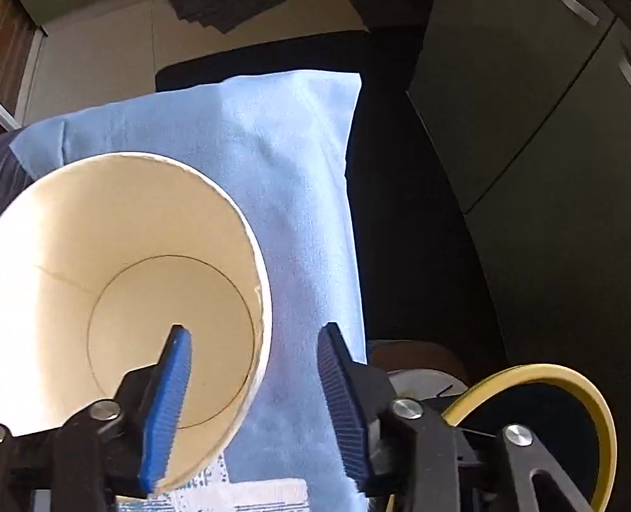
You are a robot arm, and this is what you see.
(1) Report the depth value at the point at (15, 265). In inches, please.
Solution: Relative to the camera, the point at (15, 265) sits at a depth of 5.5 inches.
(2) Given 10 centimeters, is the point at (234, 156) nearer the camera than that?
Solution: no
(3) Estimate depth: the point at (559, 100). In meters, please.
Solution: The z-distance from the camera to the point at (559, 100) is 0.503 meters.
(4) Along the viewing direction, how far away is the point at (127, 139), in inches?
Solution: The depth of the point at (127, 139) is 8.6 inches.
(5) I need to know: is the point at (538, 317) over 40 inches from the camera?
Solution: no
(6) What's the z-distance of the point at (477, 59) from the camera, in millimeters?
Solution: The point at (477, 59) sits 684 millimeters from the camera.
